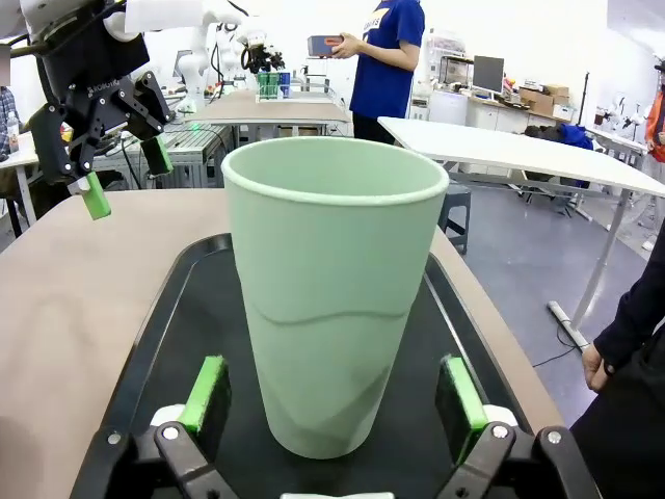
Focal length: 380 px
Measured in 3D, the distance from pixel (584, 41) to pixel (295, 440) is 479.2cm.
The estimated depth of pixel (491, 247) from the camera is 244.1cm.
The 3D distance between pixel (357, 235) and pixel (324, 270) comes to 1.6cm.
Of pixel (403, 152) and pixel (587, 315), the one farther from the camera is pixel (587, 315).
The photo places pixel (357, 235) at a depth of 11.3cm.
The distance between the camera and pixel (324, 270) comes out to 11.9cm.
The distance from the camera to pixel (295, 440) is 18.7cm.
